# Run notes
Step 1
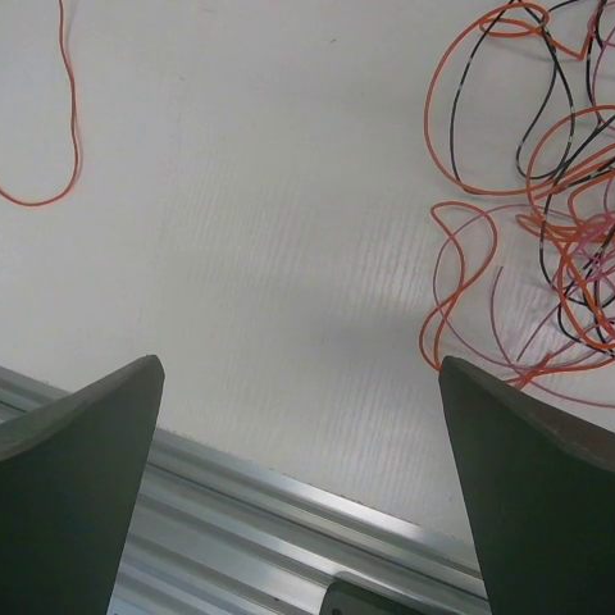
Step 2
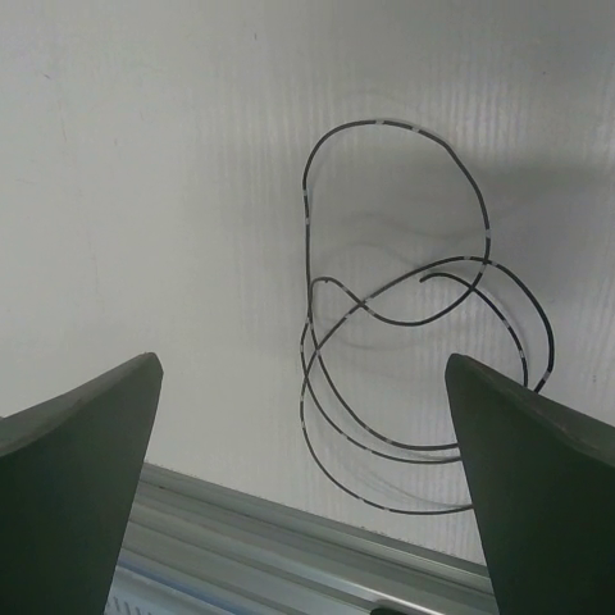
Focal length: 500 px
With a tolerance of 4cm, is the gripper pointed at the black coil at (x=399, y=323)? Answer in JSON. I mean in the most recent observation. {"answer": false}
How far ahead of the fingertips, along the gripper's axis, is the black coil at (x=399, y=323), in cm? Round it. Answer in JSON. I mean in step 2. {"answer_cm": 5}
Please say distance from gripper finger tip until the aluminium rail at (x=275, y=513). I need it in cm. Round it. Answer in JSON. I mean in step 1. {"answer_cm": 21}
